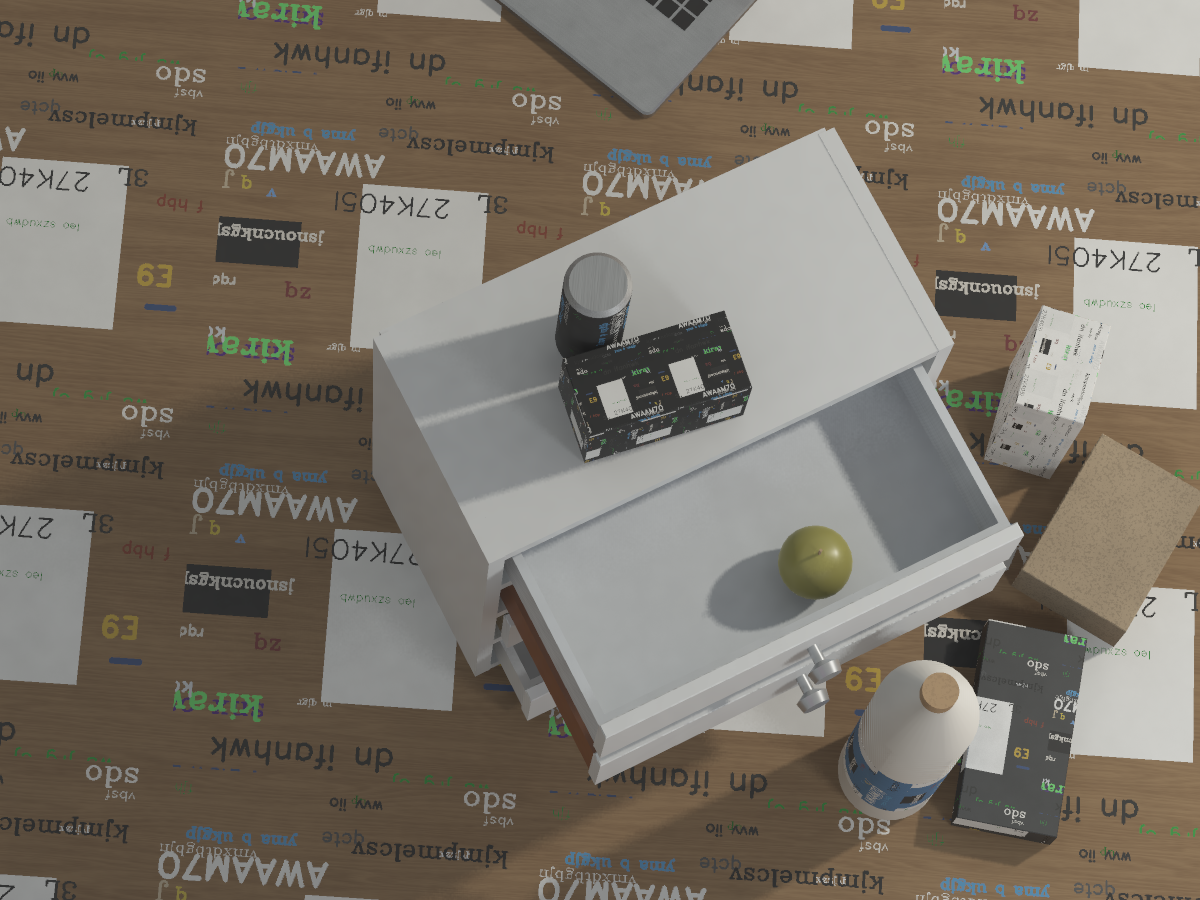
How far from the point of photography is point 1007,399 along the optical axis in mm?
3232

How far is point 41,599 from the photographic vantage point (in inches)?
126.15

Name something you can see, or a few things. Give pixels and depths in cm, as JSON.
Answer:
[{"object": "bottle", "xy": [908, 739], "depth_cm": 295.5}]

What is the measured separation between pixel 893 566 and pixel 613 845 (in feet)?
1.312

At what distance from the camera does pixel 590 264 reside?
2779 millimetres

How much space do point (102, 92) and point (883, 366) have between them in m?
0.851

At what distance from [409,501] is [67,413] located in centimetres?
35.4

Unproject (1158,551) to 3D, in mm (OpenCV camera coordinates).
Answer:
(493, 90, 3221)

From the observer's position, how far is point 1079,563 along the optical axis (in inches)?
126.50

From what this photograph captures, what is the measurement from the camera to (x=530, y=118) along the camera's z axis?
3.364 meters

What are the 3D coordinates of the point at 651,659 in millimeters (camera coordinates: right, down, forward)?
(41, 168, 2921)

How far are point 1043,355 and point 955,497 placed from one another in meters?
0.229

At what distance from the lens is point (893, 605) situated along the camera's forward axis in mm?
2903

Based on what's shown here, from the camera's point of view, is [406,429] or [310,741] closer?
[406,429]

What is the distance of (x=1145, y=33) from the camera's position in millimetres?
3428

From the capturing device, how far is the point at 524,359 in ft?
9.498

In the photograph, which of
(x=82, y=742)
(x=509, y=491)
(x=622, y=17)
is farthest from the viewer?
(x=622, y=17)

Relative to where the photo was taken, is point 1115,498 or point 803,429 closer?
point 803,429
